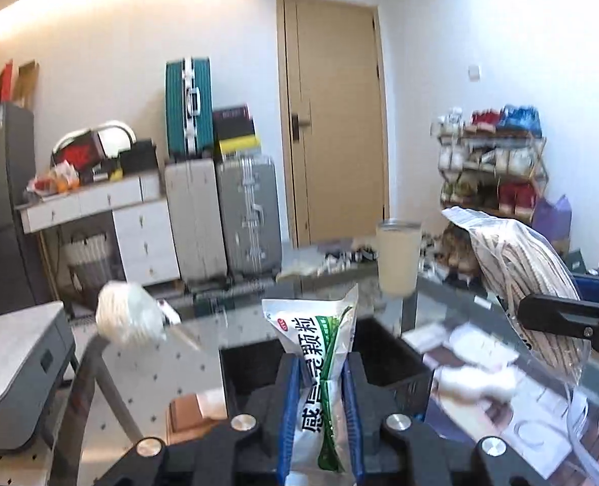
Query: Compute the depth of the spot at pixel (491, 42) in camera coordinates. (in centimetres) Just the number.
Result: 137.6
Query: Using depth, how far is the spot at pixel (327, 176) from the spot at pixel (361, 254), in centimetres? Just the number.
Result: 84.2
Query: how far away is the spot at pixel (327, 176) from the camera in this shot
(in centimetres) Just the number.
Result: 246.2
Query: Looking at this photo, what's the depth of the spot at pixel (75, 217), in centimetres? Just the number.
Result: 145.9
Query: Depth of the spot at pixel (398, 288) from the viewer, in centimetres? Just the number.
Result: 53.1
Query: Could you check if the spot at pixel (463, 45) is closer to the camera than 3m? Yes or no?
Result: Yes
